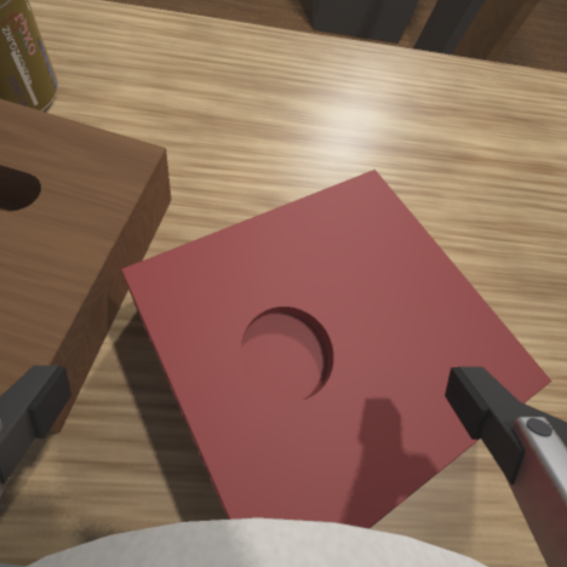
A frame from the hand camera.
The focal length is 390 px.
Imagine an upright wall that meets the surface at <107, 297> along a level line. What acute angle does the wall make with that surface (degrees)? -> ~0 deg
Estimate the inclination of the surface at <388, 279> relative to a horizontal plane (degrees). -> ~0 deg
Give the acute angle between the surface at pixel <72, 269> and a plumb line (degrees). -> ~90 deg
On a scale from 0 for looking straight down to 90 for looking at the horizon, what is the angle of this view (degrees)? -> ~27 deg
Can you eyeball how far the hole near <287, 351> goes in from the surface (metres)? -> ~0.007 m
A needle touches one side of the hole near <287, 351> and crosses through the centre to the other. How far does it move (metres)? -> ~0.034 m
